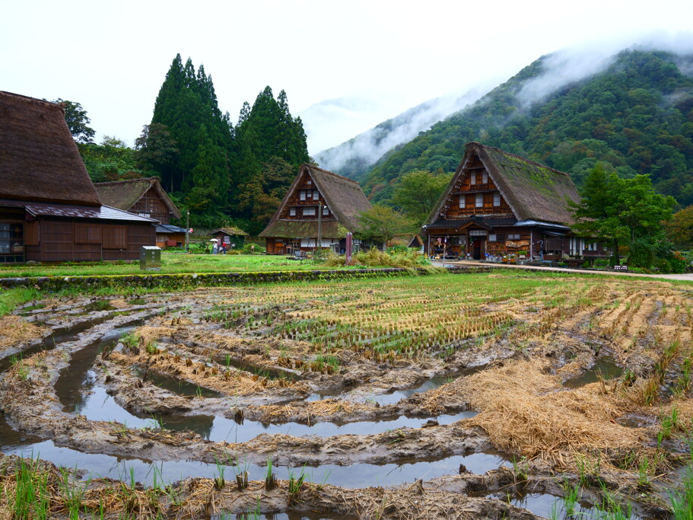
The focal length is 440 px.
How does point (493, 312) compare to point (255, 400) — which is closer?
point (255, 400)

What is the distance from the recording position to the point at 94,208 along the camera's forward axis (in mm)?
19209

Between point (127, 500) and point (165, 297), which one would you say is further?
point (165, 297)

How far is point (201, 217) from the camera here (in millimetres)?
40211

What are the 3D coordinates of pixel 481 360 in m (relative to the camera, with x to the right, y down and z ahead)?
(1.56, 1.16, 5.03)

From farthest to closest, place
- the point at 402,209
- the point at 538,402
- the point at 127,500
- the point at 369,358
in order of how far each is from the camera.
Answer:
the point at 402,209 > the point at 369,358 > the point at 538,402 > the point at 127,500

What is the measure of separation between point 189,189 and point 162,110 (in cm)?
857

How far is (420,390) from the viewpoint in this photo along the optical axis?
4.06 metres

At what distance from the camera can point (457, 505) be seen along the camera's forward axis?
222cm

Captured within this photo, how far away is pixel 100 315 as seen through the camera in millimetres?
7679

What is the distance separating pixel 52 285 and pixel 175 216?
26788 millimetres

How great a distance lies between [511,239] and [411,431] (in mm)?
26226

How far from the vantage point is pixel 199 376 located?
14.3 ft

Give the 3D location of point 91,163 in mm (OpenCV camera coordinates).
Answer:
(-23612, -8961, 41036)

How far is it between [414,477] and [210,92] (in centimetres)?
5108

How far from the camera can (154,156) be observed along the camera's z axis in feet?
135

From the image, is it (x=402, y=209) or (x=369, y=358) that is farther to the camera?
(x=402, y=209)

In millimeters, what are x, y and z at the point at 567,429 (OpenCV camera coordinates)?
(1496, 1150, 2957)

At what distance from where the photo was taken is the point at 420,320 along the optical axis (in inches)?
282

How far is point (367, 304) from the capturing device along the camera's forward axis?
8941mm

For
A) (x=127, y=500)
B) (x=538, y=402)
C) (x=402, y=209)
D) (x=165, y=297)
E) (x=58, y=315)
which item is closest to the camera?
(x=127, y=500)

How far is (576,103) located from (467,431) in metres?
60.9

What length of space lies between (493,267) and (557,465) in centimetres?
2072
